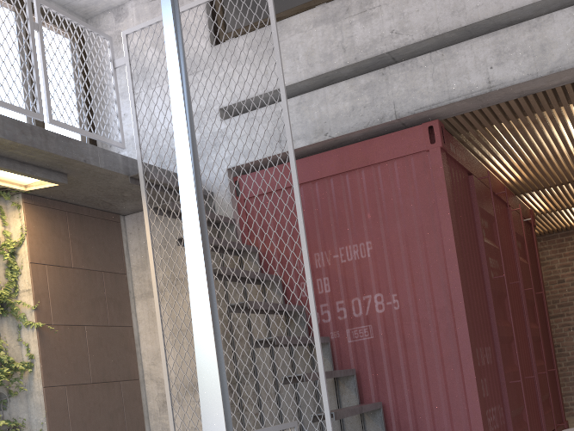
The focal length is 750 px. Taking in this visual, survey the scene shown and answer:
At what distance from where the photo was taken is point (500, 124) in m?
6.80

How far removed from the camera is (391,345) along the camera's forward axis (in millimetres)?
6084

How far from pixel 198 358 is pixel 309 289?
3013 mm

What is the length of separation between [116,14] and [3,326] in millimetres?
3394

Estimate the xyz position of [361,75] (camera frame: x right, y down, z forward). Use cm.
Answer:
(63, -118, 673)

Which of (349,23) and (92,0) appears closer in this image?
(349,23)

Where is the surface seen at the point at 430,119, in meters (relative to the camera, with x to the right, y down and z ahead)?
(1.17, -0.77, 6.34)

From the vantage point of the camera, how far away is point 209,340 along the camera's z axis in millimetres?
2282

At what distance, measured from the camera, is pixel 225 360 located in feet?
21.7

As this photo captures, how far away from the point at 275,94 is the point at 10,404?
11.3 feet

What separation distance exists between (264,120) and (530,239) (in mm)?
4856

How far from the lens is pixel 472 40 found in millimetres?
6047

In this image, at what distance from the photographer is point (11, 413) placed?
18.7 feet

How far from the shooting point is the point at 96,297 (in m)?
6.67

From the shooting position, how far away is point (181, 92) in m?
2.45

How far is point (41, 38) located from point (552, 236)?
994 cm

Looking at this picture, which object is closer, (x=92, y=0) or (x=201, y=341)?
(x=201, y=341)

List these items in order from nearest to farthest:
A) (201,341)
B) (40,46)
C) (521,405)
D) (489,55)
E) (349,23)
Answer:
(201,341), (40,46), (489,55), (349,23), (521,405)

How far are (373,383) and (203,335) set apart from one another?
4066 mm

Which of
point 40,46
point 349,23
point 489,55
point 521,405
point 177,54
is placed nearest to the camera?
point 177,54

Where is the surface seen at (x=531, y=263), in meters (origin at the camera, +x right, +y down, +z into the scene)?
(3.14, 0.62, 9.73)

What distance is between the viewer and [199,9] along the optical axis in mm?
7263
